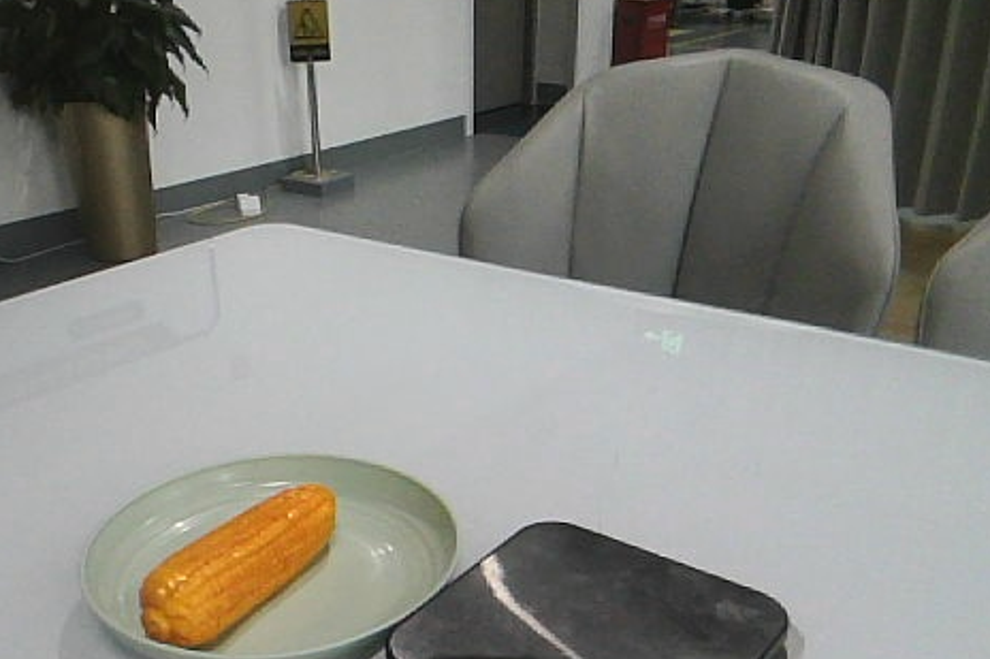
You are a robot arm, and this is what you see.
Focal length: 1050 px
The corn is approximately 1.8 in in width.
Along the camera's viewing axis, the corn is 19.7 in out.
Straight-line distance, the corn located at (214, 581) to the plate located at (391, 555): 4.4 in.
